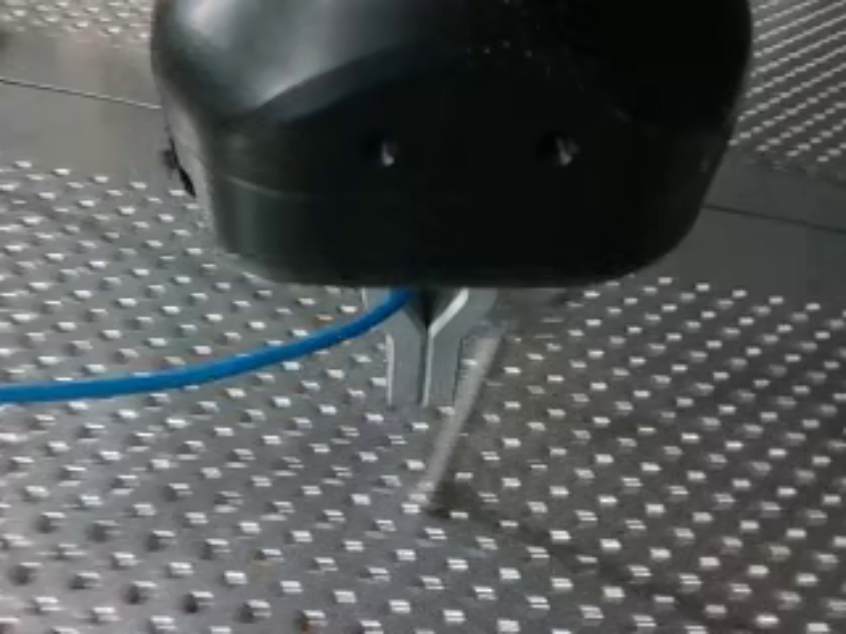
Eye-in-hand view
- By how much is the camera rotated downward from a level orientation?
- 47°
